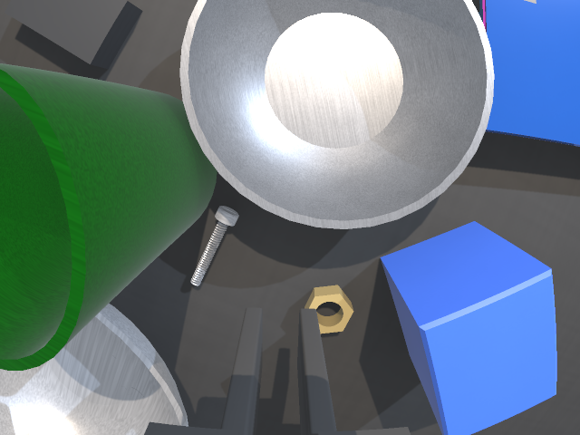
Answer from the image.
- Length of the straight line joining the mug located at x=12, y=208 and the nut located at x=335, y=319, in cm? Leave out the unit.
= 14.4
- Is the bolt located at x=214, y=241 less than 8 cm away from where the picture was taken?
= No
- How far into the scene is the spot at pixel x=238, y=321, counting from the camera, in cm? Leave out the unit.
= 18.4
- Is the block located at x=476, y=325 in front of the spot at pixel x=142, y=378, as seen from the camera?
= Yes
